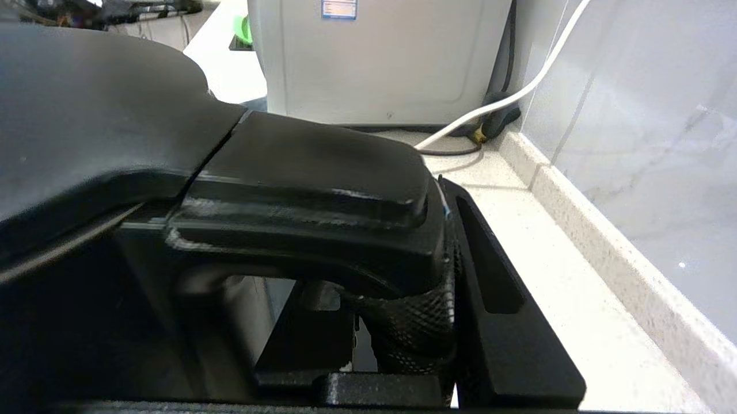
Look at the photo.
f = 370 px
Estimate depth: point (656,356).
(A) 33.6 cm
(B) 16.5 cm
A
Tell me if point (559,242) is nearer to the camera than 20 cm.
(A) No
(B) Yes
A
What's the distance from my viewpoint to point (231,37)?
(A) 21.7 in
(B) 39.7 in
B
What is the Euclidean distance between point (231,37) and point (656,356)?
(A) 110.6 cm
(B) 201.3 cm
A
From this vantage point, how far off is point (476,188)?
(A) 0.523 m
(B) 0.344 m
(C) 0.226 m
A
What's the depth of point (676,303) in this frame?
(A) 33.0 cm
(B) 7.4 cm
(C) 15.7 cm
A
